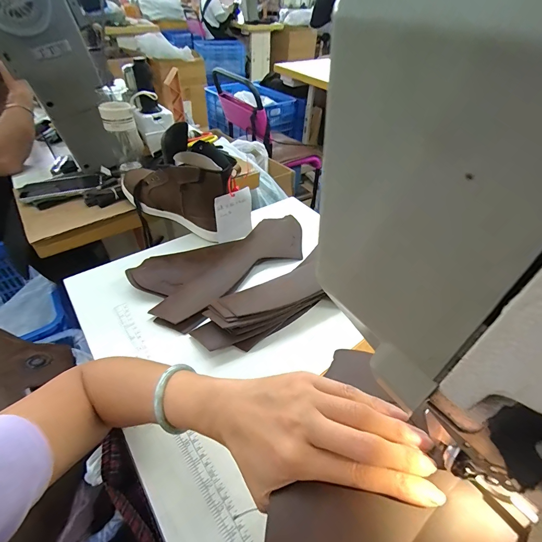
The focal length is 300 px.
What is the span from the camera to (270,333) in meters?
0.470

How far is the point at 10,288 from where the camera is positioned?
3.045 feet

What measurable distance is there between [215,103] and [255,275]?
5.768ft

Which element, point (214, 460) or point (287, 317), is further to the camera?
point (287, 317)

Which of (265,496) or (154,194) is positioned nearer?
(265,496)

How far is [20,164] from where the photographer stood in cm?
79.8

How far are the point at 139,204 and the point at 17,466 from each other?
509 millimetres

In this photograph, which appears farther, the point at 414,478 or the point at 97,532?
the point at 97,532

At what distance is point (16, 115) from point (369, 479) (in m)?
1.111

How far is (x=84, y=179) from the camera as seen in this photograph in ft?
2.298

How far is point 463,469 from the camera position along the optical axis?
17.3 cm

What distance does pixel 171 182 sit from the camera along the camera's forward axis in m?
0.555

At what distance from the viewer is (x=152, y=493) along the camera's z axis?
331mm

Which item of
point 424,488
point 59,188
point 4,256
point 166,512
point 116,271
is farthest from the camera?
point 4,256

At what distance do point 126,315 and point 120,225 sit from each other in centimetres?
27.0

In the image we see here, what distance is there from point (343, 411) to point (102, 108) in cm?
71.7

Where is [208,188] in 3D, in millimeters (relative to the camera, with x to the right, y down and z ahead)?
(-115, -150, 558)

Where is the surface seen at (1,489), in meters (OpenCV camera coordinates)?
(-0.191, 0.155, 0.216)

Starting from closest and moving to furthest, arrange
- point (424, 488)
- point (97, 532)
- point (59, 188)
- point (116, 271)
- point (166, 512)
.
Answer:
point (424, 488)
point (166, 512)
point (97, 532)
point (116, 271)
point (59, 188)

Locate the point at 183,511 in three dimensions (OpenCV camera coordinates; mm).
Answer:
(-92, 253, 320)

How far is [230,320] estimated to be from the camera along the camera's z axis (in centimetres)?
43.9

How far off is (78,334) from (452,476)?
69.3cm

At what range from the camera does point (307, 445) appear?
0.600 ft
